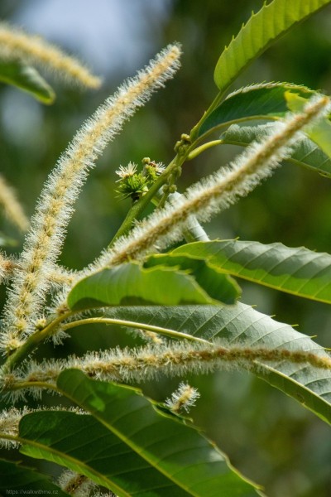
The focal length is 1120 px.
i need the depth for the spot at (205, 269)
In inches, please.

20.9 in

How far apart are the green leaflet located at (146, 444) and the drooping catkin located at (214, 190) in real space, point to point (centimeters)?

12.8 cm

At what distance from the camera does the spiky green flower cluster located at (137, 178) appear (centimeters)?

69.0 cm

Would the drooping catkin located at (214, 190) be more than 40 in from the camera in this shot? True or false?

False

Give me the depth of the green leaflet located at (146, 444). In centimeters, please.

54.6 cm

